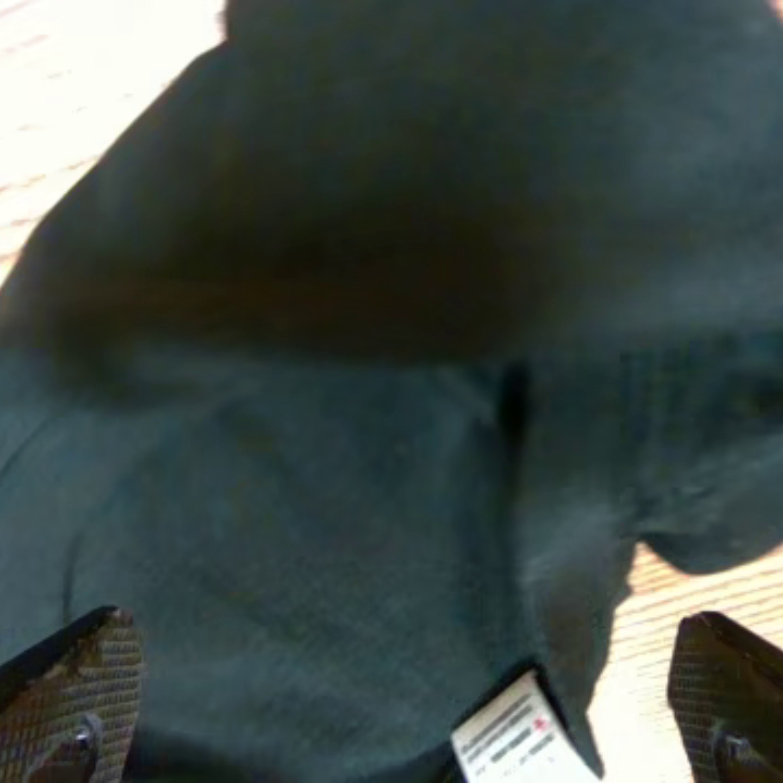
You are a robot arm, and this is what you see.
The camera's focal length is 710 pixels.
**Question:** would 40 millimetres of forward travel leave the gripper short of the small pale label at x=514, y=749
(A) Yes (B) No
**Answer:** (A) Yes

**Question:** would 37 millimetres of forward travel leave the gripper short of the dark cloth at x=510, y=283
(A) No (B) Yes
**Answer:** (B) Yes

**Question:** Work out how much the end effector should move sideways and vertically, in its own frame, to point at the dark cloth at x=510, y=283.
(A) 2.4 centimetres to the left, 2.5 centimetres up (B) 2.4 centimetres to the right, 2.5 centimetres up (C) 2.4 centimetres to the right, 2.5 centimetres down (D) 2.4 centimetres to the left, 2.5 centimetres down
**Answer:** (B) 2.4 centimetres to the right, 2.5 centimetres up

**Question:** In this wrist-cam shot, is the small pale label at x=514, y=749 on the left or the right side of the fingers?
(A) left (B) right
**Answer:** (B) right

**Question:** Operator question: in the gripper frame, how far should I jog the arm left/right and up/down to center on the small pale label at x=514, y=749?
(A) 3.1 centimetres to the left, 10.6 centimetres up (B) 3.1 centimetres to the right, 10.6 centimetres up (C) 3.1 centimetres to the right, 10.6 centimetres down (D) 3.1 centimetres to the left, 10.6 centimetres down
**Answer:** (C) 3.1 centimetres to the right, 10.6 centimetres down

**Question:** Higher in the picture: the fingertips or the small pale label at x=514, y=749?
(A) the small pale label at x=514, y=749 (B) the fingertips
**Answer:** (B) the fingertips

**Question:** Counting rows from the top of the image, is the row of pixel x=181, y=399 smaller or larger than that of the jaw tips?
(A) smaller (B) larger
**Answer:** (A) smaller

